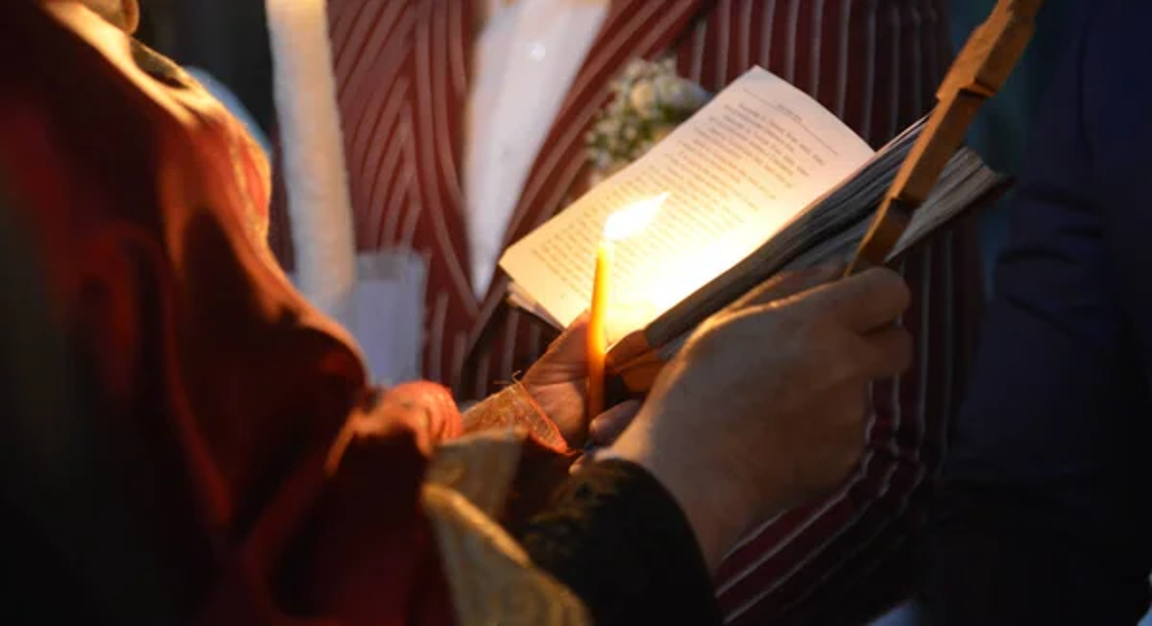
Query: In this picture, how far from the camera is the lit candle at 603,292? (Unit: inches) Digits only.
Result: 28.7
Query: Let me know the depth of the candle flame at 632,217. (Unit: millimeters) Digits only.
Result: 776
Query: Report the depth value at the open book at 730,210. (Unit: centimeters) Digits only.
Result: 82.5
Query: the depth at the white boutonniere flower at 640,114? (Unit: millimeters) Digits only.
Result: 945
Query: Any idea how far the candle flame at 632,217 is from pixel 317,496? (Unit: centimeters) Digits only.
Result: 23.1
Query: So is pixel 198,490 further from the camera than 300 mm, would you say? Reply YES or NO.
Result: YES
